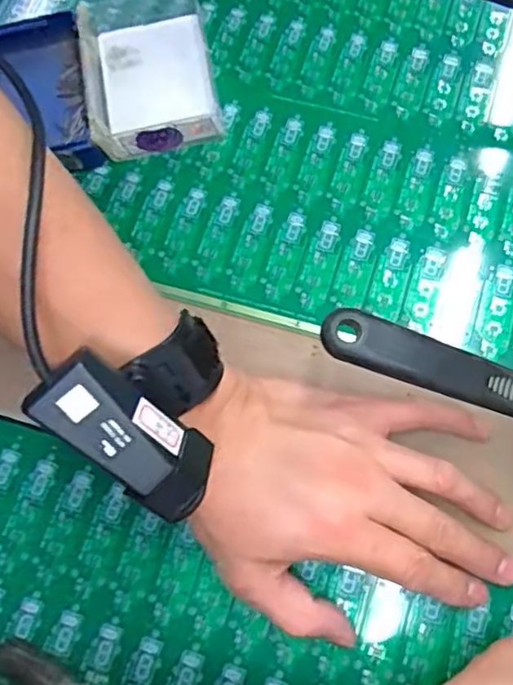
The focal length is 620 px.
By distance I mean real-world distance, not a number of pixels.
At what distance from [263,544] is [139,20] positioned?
1.219 feet

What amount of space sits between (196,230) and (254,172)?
5.4cm

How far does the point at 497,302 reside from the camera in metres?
0.354

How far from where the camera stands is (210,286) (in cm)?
39.2

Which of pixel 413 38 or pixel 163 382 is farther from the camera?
pixel 413 38

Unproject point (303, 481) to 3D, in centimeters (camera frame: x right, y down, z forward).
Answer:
(2.5, 6.5, 30.4)

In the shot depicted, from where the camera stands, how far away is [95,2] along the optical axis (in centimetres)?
46.2

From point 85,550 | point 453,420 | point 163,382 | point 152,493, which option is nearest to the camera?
point 152,493

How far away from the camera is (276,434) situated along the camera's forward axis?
316mm

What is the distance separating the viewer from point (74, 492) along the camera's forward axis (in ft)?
1.237

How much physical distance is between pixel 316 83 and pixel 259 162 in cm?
7.1

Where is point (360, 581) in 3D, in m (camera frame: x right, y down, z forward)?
(0.058, 0.125, 0.335)

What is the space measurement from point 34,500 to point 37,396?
0.146m

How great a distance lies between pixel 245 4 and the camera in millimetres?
443

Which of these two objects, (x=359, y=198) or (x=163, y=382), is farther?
(x=359, y=198)

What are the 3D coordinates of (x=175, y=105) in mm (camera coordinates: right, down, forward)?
(-51, -159, 415)

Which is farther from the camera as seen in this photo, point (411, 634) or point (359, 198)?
point (359, 198)

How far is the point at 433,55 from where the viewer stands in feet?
1.323

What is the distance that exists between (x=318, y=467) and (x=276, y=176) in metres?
0.195

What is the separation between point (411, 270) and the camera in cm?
37.0

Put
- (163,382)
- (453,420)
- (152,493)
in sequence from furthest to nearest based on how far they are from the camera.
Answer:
(453,420), (163,382), (152,493)

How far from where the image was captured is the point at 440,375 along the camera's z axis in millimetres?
271

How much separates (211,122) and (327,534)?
0.257 m
